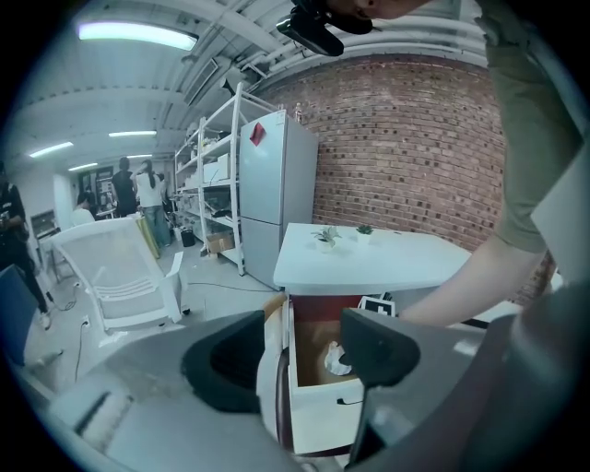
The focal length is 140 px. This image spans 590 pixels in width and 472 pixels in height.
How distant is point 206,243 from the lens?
1.613 meters

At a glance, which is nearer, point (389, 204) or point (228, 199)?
point (389, 204)

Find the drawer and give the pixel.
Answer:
[327, 414]

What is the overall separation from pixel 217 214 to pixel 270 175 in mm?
947

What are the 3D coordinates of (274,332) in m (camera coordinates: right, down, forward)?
(-0.064, 0.270, 0.352)

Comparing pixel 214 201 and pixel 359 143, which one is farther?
pixel 214 201

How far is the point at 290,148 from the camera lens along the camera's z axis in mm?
881

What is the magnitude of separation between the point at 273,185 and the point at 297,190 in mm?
217

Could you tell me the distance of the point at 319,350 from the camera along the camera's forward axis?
0.350 m

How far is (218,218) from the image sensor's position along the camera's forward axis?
143.5cm

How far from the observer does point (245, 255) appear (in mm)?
1345

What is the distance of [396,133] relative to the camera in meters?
0.805

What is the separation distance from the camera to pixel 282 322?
359 mm

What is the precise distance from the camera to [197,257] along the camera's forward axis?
5.453ft

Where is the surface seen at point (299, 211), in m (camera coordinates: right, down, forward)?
(0.021, -0.230, 1.177)

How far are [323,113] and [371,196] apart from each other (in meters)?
0.941

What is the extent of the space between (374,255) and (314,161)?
105.7 cm

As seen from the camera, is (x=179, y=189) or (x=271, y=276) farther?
(x=179, y=189)

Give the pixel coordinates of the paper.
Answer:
(337, 359)

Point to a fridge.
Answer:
[277,198]
